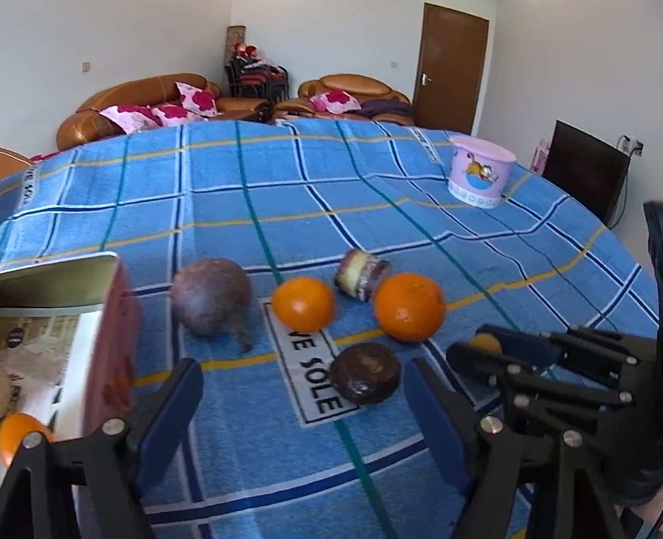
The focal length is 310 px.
Now find how far the dark round fruit at (366, 372) is from the spot at (372, 316). I need it in m.
0.066
Now find how far the pink tin at (118, 335) is from the spot at (304, 67). I need it in m.
4.378
Now find how far the spot at (456, 55) is from the spot at (88, 66). I need it in m.
4.127
